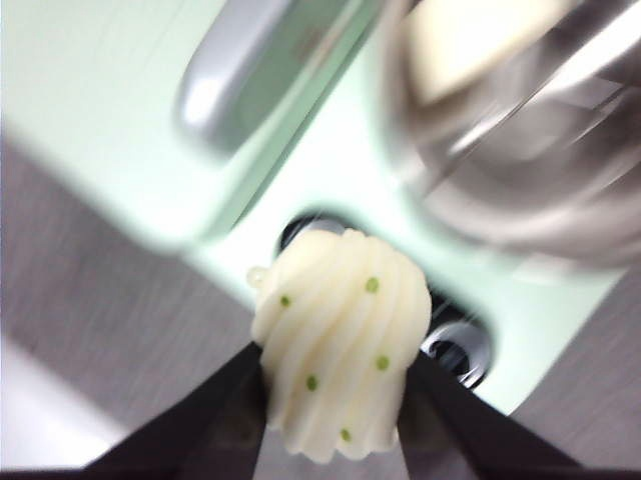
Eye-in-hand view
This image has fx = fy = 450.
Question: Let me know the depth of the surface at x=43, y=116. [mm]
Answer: ~222 millimeters

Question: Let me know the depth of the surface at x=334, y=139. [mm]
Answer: ~240 millimeters

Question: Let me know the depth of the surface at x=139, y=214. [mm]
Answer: ~222 millimeters

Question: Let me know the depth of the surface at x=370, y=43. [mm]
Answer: ~235 millimeters

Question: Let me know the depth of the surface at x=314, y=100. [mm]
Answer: ~233 millimeters

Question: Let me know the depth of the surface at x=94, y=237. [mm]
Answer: ~313 millimeters

